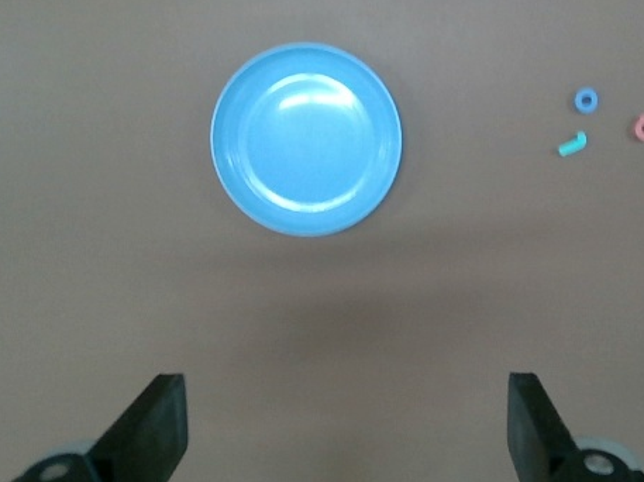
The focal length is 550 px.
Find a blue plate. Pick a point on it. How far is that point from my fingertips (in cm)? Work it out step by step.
Where the fingertips would meet: pixel (349, 384), depth ≈ 16.4 cm
Blue plate: pixel (305, 130), depth ≈ 58.4 cm
Forward = object depth - fingertip depth = 58.4 - 16.4 = 42.0 cm
Right of the fingertips ≈ -7.3 cm
Down from the fingertips ≈ -11.3 cm
Distance = sqrt(forward^2 + right^2 + down^2) = sqrt(42.0^2 + (-7.3)^2 + (-11.3)^2) = 44.1 cm
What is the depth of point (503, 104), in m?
0.591
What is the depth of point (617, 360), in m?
0.626
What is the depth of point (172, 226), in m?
0.599
